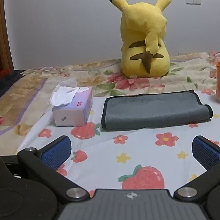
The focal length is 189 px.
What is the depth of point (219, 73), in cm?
55.7
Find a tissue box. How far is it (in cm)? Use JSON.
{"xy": [73, 105], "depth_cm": 48.0}
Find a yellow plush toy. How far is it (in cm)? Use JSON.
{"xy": [144, 37], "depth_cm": 81.6}
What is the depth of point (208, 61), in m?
1.053
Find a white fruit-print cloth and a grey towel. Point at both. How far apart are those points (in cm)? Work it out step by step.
White fruit-print cloth: pixel (144, 159), depth ≈ 37.2 cm
Grey towel: pixel (154, 111), depth ≈ 52.5 cm
Gap across the image ≈ 9.4 cm
Depth gap = 52.5 - 37.2 = 15.3 cm
Straight-line distance = sqrt(gap across the image^2 + depth gap^2) = sqrt(9.4^2 + 15.3^2) = 18.0 cm
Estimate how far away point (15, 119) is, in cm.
53.9
